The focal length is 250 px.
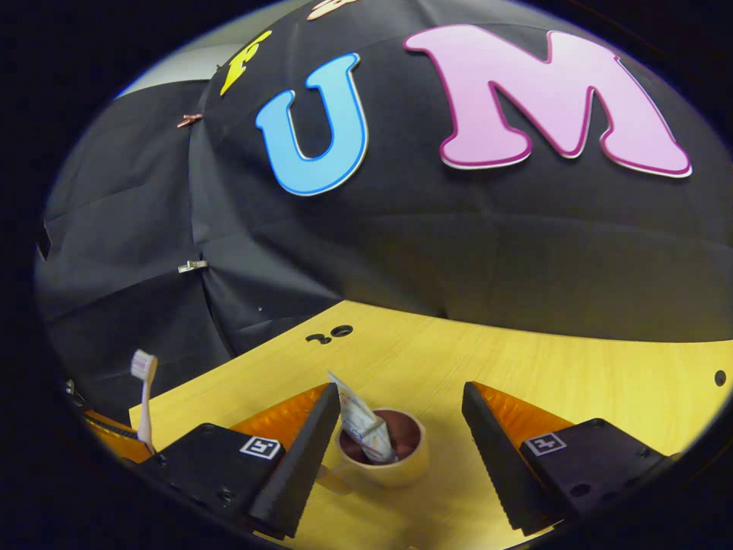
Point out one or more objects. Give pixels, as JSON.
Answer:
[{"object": "cup", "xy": [395, 470]}, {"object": "toothpaste tube", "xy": [363, 422]}]

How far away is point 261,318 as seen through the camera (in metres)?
0.788

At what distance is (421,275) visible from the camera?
44.4cm

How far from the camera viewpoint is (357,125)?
0.327m

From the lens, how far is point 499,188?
0.269 metres

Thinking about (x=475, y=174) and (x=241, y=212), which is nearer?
(x=475, y=174)

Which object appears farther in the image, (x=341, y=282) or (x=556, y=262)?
(x=341, y=282)

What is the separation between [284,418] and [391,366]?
300mm

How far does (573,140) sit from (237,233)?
849 millimetres

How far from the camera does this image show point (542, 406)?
8.07 inches

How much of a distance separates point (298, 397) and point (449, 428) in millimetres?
213

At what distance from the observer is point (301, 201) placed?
0.511 m

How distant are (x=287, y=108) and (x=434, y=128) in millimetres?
308

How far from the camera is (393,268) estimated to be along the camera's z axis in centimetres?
47.4

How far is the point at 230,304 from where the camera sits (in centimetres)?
81.6

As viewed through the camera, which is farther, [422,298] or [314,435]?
[422,298]

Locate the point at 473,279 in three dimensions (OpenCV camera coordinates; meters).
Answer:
(0.175, 0.007, 0.378)

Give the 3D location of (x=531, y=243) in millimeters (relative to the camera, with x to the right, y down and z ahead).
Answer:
(225, -52, 282)
